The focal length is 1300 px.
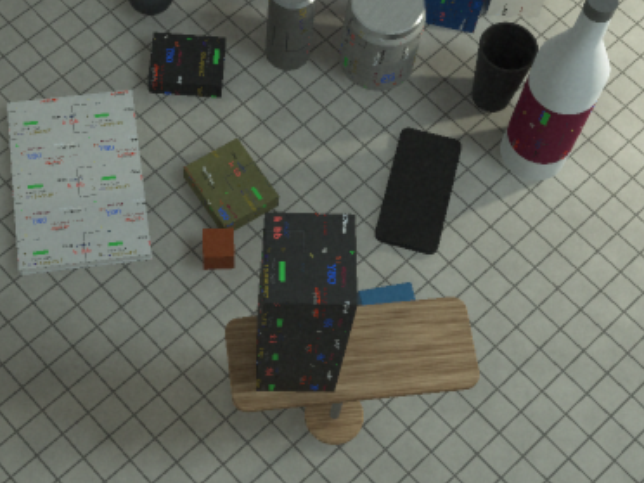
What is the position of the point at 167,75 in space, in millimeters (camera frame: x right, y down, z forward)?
(-178, -191, 1478)

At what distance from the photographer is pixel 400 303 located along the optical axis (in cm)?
119.7

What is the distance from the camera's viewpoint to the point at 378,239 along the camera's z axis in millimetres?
1438

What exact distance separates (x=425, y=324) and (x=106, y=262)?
1.297ft

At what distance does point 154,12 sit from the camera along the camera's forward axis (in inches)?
59.76

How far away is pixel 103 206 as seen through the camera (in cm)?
141.8

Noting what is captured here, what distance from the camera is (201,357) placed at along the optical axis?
4.495 ft

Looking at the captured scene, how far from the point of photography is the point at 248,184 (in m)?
1.430

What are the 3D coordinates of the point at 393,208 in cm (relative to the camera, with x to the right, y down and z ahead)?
(8.0, -3.7, 145.1)

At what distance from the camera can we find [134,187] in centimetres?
143.0

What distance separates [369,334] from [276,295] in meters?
0.236

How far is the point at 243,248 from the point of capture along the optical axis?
142.6 centimetres

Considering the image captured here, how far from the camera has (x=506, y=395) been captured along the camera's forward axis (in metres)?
1.378

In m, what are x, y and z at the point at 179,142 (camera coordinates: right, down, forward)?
(-0.163, -0.113, 1.475)
